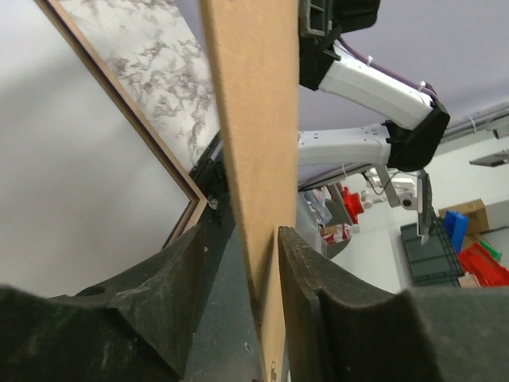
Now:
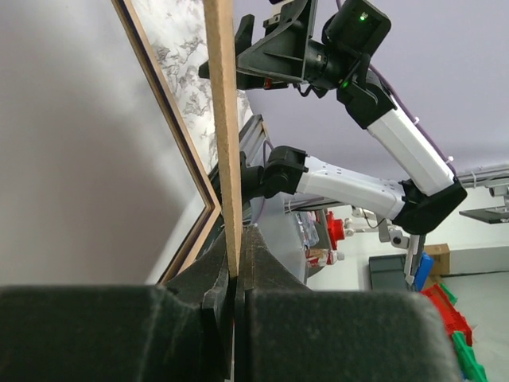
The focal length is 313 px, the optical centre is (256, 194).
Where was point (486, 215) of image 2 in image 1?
[493, 159]
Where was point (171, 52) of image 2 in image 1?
[130, 62]
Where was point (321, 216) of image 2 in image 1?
[335, 193]
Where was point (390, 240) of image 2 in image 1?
[400, 204]
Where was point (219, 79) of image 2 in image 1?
moved
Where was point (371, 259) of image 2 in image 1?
[402, 228]
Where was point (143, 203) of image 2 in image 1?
[119, 207]
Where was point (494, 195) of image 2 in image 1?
[499, 137]
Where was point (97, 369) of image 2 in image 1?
on the gripper
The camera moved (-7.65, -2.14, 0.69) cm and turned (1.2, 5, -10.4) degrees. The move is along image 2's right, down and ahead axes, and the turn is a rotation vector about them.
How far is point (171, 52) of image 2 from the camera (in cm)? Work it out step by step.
Match in image 1: (130, 62)
Lens distortion: small
Without the rotation = (130, 62) rotated by (-1.2, -5, 10.4) degrees = (125, 41)
Shift in x = 125 - 171 = -46 px
Pixels from centre = 125 - 256 = -131 px
Depth = (focal length * move right - pixels from centre * move ahead) / shift = (313 * (-7.65) - (-131) * 0.69) / (-46) = (-2394.45 - (-90.39)) / (-46) = -2304.06 / (-46) = 50.1 cm
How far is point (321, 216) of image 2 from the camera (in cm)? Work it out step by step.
Match in image 1: (335, 193)
Lens distortion: small
Without the rotation = (335, 193) rotated by (-1.2, -5, 10.4) degrees = (305, 211)
Shift in x = 305 - 321 = -16 px
Pixels from centre = 305 - 256 = 49 px
Depth = (focal length * move right - pixels from centre * move ahead) / shift = (313 * (-7.65) - 49 * 0.69) / (-16) = (-2394.45 - 33.81) / (-16) = -2428.26 / (-16) = 151.8 cm
